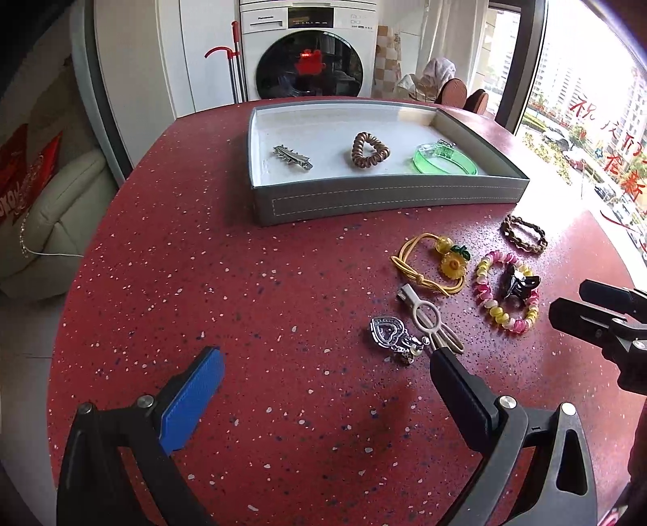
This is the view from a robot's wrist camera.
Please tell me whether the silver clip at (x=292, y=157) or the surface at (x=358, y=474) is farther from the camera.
the silver clip at (x=292, y=157)
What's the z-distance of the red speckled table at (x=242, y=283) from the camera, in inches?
6.1 in
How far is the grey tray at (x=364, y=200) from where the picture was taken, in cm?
18.2 cm
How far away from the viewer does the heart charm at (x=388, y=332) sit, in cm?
13.2 cm
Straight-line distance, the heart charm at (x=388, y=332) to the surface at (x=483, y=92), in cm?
105.6 cm
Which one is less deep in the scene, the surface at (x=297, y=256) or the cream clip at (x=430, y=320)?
the cream clip at (x=430, y=320)
